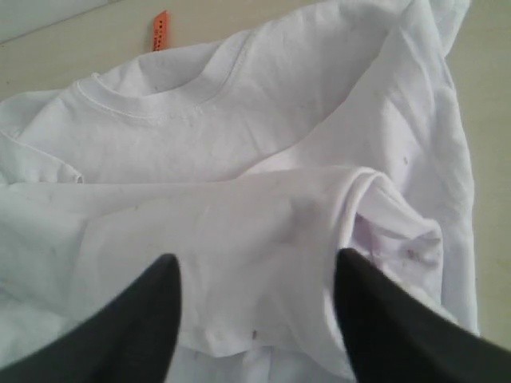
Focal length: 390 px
Determine if the cloth @ (338, 84) sits right or left of the small orange tag @ (160, 24) in the picture. -> right
Which vertical direction in the image leads the gripper away from the cloth @ (338, 84)? -> down
Considering only vertical motion in the image, which direction moves the gripper away from the small orange tag @ (160, 24)? -> down
